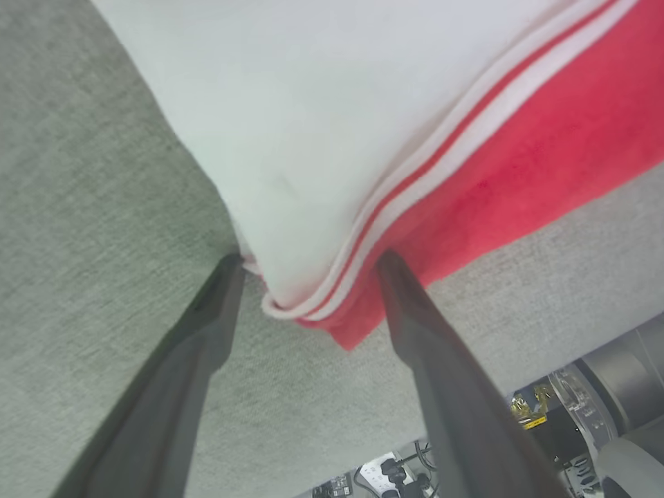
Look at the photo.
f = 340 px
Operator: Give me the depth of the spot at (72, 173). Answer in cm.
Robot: 7.8 cm
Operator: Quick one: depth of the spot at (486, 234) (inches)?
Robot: 4.0 in
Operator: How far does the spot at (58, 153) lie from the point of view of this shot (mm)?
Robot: 75 mm
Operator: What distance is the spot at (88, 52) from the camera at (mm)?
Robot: 66 mm
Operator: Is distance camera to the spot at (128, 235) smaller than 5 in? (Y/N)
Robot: Y
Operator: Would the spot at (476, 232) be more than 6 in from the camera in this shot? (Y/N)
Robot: N
